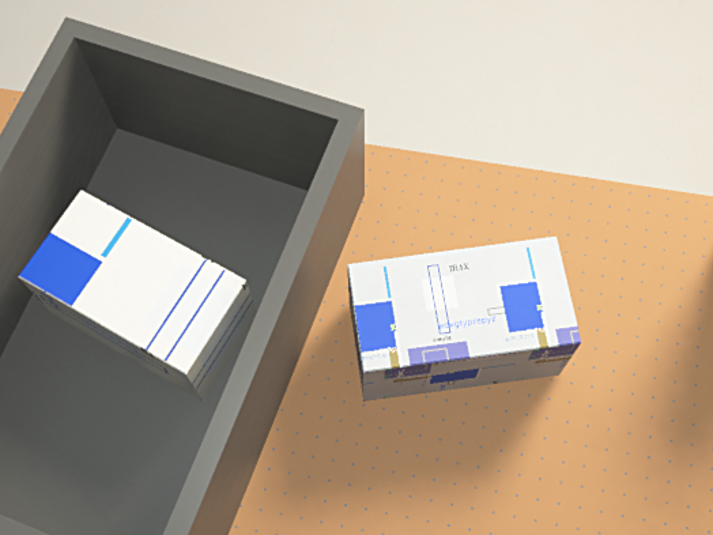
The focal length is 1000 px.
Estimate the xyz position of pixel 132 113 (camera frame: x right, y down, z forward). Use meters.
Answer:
(-0.156, -0.107, 0.690)

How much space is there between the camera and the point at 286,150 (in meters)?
0.656

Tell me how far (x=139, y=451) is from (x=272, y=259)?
0.510 ft

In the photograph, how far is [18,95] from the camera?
73.8 centimetres

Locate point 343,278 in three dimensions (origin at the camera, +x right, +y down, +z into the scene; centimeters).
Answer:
(-0.9, 0.7, 68.3)

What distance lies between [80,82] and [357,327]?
244mm

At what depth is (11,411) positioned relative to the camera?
0.648m

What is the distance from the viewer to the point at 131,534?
620 millimetres

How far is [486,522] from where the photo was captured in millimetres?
625

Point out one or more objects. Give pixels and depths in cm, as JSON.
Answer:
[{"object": "box", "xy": [142, 294], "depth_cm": 60.2}]

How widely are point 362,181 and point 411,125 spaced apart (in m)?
1.135

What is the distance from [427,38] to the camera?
1857 mm

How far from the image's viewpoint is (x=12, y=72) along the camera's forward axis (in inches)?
72.48

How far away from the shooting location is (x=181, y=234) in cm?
69.3
